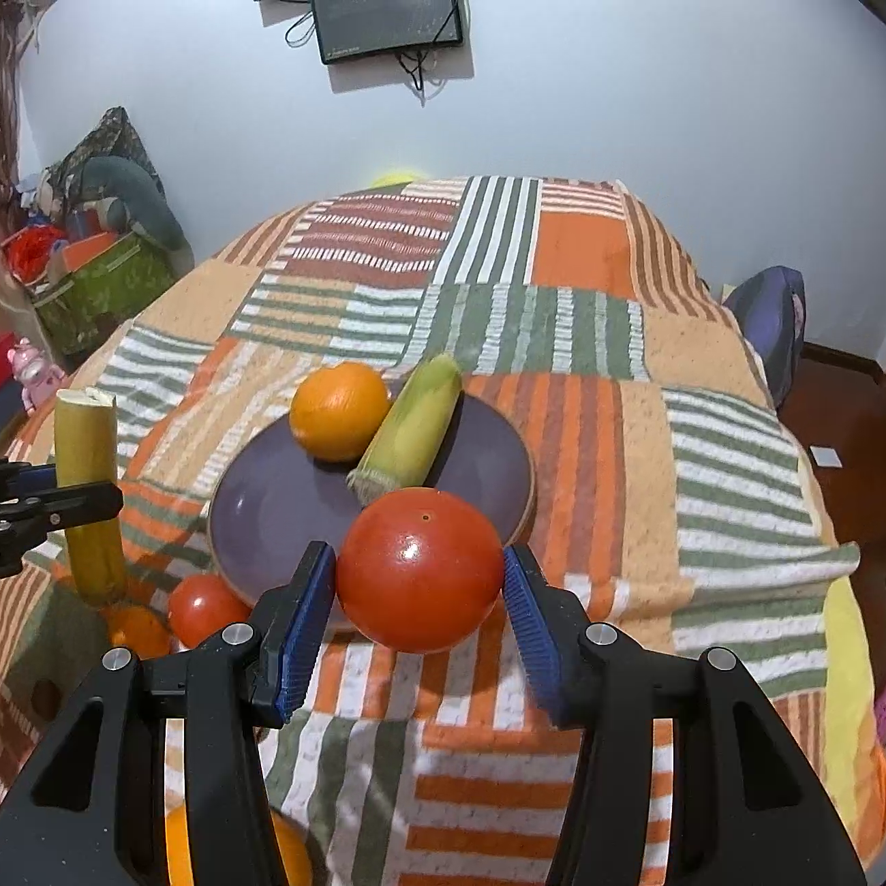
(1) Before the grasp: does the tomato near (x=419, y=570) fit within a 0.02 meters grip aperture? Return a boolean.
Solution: false
